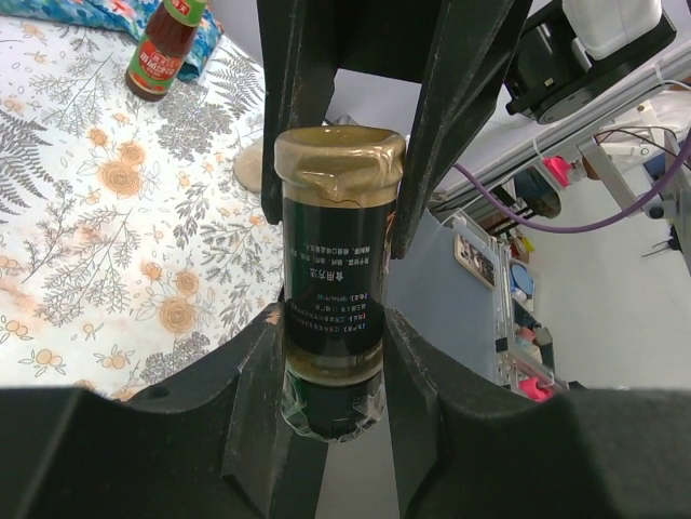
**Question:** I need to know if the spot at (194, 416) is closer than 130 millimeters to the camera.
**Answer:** Yes.

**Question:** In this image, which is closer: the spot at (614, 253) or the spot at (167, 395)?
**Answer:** The spot at (167, 395).

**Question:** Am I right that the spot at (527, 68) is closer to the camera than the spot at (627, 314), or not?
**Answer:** Yes.

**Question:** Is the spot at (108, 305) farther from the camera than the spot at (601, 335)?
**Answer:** No.

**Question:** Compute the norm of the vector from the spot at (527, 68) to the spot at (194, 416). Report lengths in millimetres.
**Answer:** 482 millimeters.

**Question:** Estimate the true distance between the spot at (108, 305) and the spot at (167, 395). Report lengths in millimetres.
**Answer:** 401 millimeters.

